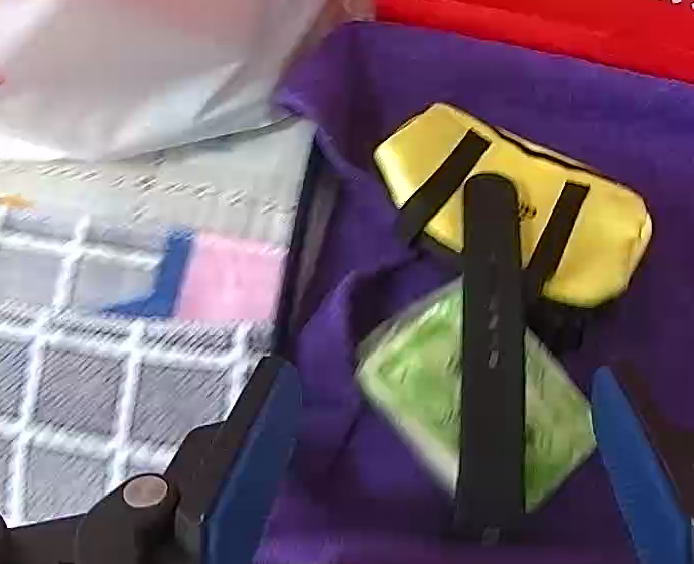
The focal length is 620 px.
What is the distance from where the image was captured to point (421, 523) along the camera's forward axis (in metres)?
0.199

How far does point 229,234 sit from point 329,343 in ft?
0.239

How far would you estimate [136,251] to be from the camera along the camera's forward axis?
244mm

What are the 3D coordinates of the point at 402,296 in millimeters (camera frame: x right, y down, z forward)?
(20, 5, 222)

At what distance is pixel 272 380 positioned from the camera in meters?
0.109

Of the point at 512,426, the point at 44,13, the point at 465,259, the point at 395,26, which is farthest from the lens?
the point at 395,26

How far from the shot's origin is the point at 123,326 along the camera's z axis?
0.233 meters

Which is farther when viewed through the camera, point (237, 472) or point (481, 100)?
point (481, 100)

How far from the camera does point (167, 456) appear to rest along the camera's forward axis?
21.3cm

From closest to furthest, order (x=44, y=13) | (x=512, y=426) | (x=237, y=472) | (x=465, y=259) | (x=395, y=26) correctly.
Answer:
(x=237, y=472), (x=44, y=13), (x=512, y=426), (x=465, y=259), (x=395, y=26)

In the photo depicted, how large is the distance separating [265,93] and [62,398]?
146 millimetres

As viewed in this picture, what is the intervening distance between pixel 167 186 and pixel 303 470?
0.134 m

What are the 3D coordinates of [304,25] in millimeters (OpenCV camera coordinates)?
(-20, -107, 245)

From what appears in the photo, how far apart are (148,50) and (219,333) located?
0.347ft

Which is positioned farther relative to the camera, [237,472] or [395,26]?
[395,26]

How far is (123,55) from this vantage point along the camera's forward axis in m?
0.187

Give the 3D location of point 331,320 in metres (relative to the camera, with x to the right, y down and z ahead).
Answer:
(-0.005, 0.013, 0.206)

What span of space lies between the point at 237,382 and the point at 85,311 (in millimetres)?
69

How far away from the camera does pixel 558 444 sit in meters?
0.190

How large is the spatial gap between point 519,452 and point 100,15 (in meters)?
0.184

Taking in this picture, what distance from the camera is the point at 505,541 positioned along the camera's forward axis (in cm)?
18.3

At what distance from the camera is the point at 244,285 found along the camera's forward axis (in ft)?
0.791

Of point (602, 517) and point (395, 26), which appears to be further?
point (395, 26)
